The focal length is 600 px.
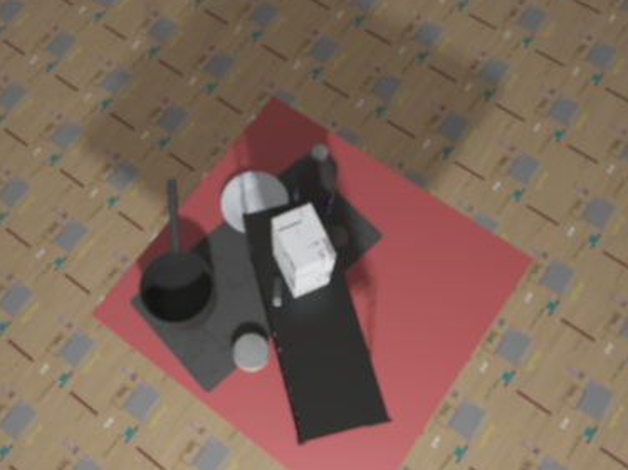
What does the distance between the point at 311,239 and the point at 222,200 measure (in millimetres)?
555

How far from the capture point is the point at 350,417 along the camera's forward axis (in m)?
1.031

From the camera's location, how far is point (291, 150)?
1.533 m

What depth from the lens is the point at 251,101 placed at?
2657 mm

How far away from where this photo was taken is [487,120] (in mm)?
2677

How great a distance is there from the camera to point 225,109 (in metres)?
2.637

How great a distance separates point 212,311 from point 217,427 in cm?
98.8

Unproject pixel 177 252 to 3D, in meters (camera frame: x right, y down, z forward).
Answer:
(-0.310, 0.040, 1.326)

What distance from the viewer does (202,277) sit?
1.401 metres

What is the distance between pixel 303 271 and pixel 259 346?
431mm

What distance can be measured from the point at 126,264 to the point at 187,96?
0.814m

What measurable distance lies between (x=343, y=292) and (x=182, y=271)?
475 mm

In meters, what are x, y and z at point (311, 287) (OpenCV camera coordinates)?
(-0.006, 0.097, 1.087)

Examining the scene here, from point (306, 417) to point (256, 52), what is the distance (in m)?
2.081

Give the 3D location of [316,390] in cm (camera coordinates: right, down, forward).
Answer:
(0.4, 27.3, 104.3)

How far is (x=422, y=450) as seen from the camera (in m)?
2.198

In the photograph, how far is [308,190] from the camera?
4.142ft

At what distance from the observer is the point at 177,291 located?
1386 millimetres
